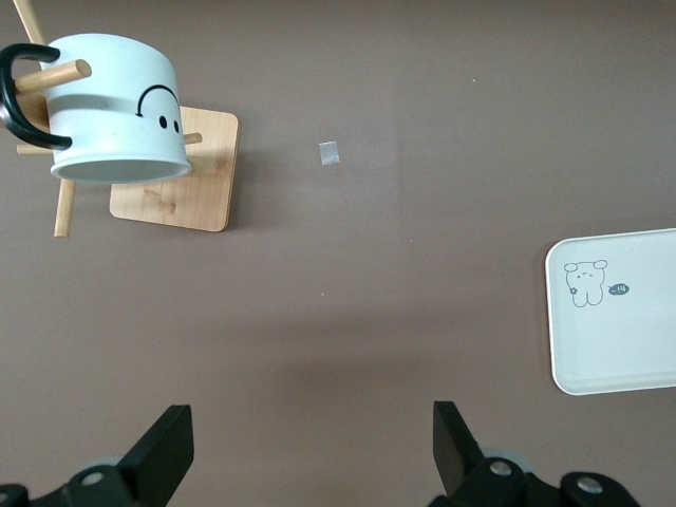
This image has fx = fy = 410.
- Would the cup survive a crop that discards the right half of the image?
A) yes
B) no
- A
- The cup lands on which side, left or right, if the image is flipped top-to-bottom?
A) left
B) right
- A
